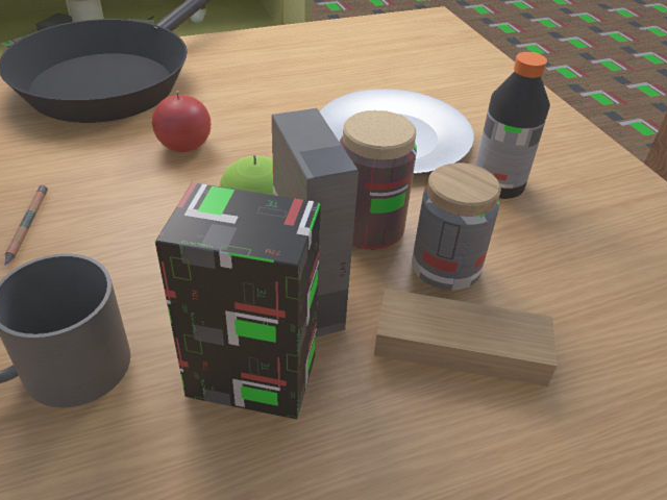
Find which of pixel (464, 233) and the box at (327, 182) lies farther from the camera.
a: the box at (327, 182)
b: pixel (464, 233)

b: pixel (464, 233)

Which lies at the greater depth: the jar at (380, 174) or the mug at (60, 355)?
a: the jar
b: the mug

a: the jar

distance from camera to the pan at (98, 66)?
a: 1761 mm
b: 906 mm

b: 906 mm

